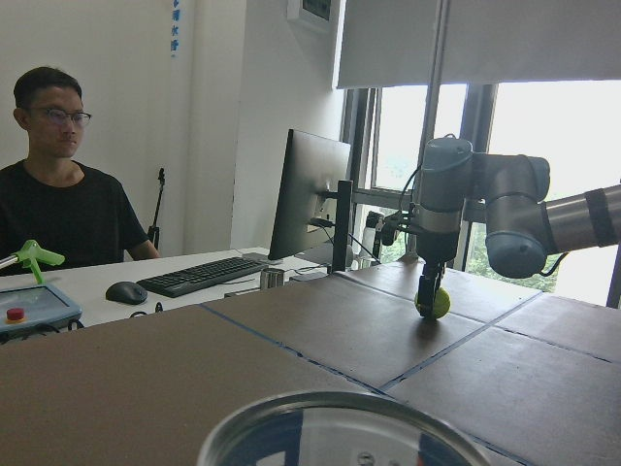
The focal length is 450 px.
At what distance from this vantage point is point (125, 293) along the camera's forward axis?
3.606 feet

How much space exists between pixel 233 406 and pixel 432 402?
9.66 inches

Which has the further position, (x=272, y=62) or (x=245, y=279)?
(x=272, y=62)

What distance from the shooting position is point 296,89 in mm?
2698

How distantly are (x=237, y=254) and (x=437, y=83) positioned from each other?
90.0 cm

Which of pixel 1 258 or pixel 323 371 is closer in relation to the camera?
pixel 323 371

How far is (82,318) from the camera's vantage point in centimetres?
97.9

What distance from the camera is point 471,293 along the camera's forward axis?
43.11 inches

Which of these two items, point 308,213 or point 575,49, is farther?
point 575,49

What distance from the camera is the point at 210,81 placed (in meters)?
2.48

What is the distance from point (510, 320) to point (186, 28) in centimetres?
228.8

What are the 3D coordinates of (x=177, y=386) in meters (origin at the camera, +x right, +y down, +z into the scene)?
(-0.161, 0.182, 0.544)

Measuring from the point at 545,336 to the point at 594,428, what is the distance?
0.33 m

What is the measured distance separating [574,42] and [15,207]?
2.36 metres

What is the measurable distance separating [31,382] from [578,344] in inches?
34.12

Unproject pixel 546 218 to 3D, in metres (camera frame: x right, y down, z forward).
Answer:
(0.329, -0.023, 0.629)

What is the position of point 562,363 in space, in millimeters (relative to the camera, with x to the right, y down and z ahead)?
(403, 205, 722)

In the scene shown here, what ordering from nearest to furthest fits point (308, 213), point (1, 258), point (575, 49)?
point (308, 213), point (1, 258), point (575, 49)

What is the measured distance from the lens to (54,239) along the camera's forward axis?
4.594 feet

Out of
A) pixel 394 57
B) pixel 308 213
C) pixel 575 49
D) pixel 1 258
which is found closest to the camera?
pixel 308 213

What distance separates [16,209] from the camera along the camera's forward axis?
1340 mm

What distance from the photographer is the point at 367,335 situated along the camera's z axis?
76.6cm

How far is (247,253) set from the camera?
1.70 metres
